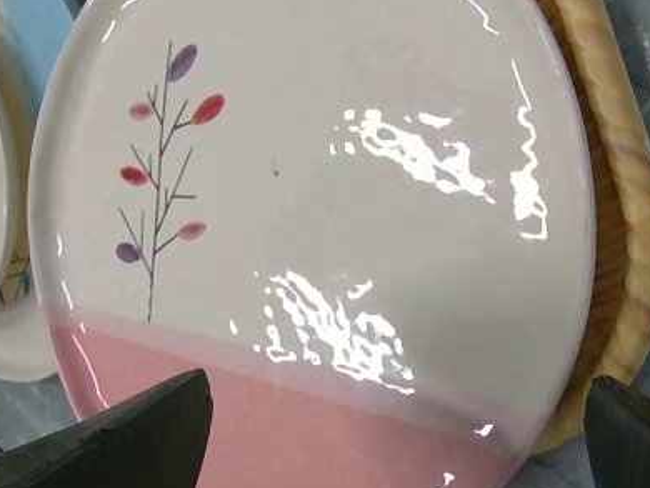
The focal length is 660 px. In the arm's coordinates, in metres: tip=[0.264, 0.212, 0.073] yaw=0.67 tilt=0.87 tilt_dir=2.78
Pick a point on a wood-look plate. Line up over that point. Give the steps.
Wood-look plate: pixel (624, 212)
Spot straight below the gripper: (452, 363)
Error right in the image ~ 0.040 m
Error up in the image ~ 0.040 m
Image right, in the arm's axes = (cos(yaw), sin(yaw)) = (cos(0.67), sin(0.67)) = (0.784, 0.621)
Image up, in the arm's axes = (-sin(yaw), cos(yaw)) = (-0.621, 0.784)
Move = error right * image right + error up * image up = 0.040 * (0.784, 0.621) + 0.040 * (-0.621, 0.784) = (0.007, 0.056) m
Goal = tip + move = (0.264, 0.212) + (0.007, 0.056) = (0.271, 0.268) m
Length of the move = sqrt(0.007**2 + 0.056**2) = 0.056 m
Lined up before the move (within 0.02 m)? 0.056 >= 0.02, so no
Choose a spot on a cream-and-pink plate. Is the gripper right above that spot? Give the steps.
Cream-and-pink plate: pixel (320, 162)
Spot straight below the gripper: (452, 363)
Error right in the image ~ -0.045 m
Error up in the image ~ 0.053 m
Image right, in the arm's axes = (cos(yaw), sin(yaw)) = (cos(0.67), sin(0.67)) = (0.784, 0.621)
Image up, in the arm's axes = (-sin(yaw), cos(yaw)) = (-0.621, 0.784)
Move = error right * image right + error up * image up = -0.045 * (0.784, 0.621) + 0.053 * (-0.621, 0.784) = (-0.068, 0.014) m
Goal = tip + move = (0.264, 0.212) + (-0.068, 0.014) = (0.196, 0.226) m
Length of the move = sqrt((-0.068)**2 + 0.014**2) = 0.069 m
Lined up (within 0.02 m)? 0.069 >= 0.02, so no
